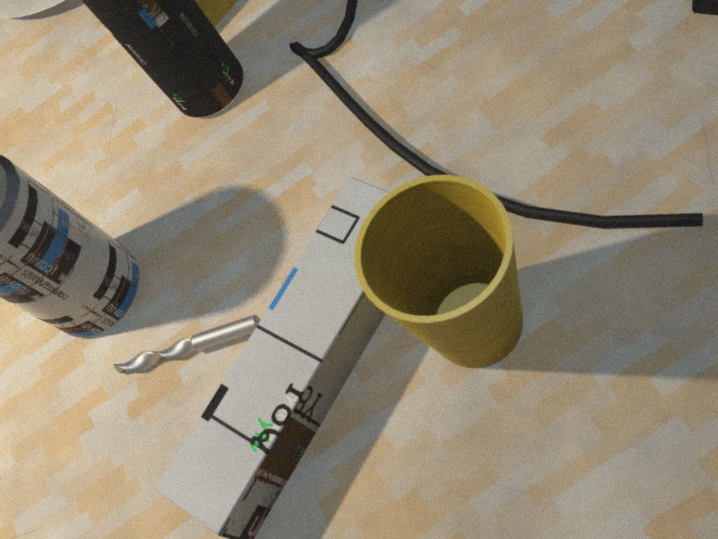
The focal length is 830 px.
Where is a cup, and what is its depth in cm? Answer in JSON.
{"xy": [444, 267], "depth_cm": 43.5}
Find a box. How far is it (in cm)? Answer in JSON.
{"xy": [280, 381], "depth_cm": 42.8}
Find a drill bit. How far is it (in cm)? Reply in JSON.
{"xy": [193, 344], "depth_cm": 48.8}
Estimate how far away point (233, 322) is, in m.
0.485
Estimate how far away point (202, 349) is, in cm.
48.9
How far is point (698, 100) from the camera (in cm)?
45.7
